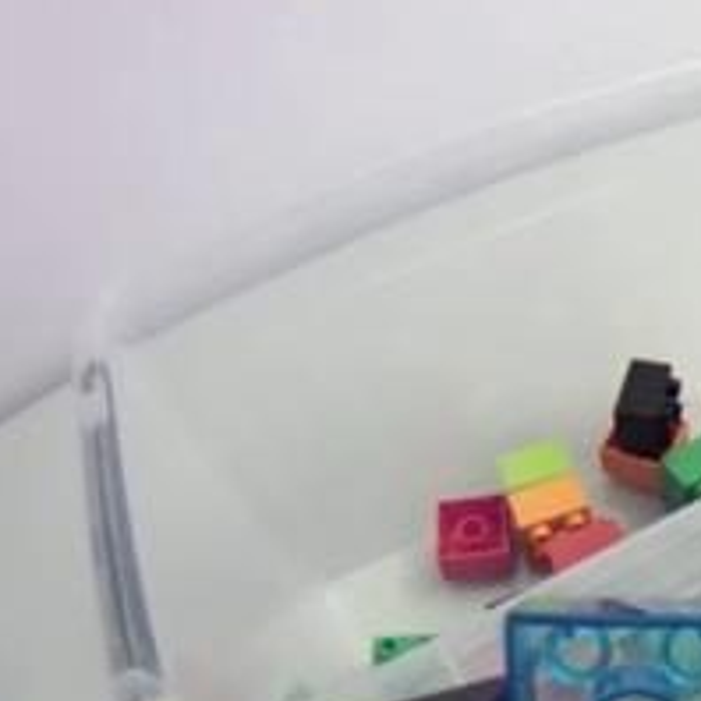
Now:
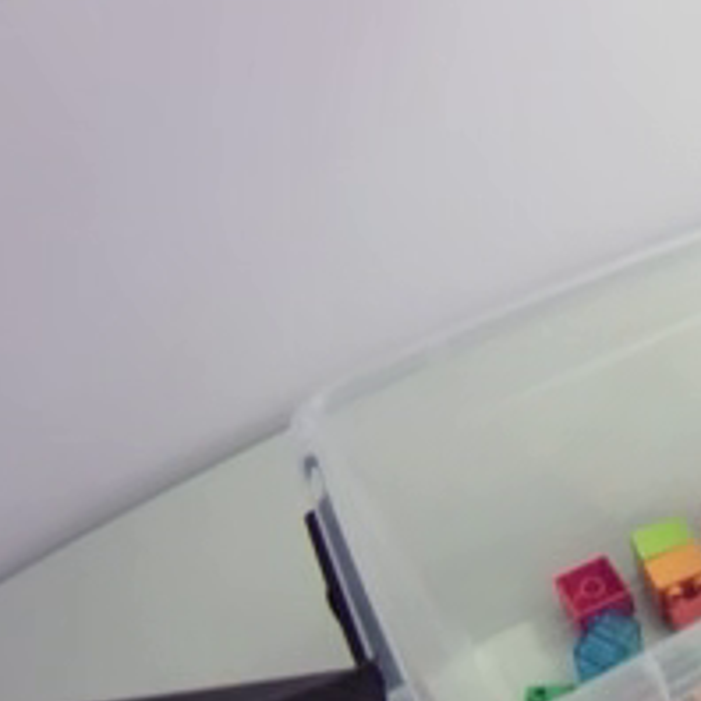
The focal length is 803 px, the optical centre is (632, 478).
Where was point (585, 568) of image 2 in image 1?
[471, 491]
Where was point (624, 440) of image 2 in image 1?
[502, 342]
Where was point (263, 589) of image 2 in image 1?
hidden
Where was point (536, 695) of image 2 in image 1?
[384, 648]
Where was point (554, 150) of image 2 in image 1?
[462, 21]
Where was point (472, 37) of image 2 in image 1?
out of view
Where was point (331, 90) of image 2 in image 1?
out of view
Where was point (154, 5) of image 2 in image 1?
out of view
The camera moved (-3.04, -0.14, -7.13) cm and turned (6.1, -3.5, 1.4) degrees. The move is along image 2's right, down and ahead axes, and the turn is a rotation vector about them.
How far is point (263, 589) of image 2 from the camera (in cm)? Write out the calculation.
Same point in image 1: hidden, so can't triangulate
Depth ≈ 47.3 cm
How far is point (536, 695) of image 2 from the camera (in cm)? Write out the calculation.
Same point in image 1: (384, 648)
Lens distortion: too large to triangulate
Depth ≈ 38.3 cm
